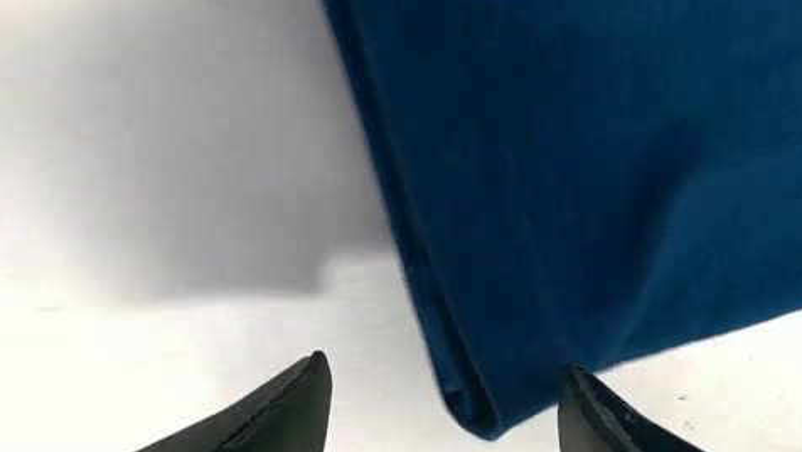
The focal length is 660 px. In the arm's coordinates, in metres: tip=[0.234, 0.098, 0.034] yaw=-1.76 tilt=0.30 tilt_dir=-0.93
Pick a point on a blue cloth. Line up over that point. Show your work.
Blue cloth: pixel (668, 117)
Spot straight below the gripper: (425, 299)
Error right in the image ≈ 0.059 m
Error up in the image ≈ 0.045 m
Image right, in the arm's axes = (cos(yaw), sin(yaw)) = (cos(-1.76), sin(-1.76)) = (-0.188, -0.982)
Image up, in the arm's axes = (-sin(yaw), cos(yaw)) = (0.982, -0.188)
Move = error right × image right + error up × image up = 0.059 × (-0.188, -0.982) + 0.045 × (0.982, -0.188) = (0.033, -0.066) m
Goal = tip + move = (0.234, 0.098) + (0.033, -0.066) = (0.267, 0.032) m
Length of the move = √(0.033² + (-0.066)²) = 0.074 m
Lined up to begin with (within 0.02 m)? 0.074 ≥ 0.02, so no
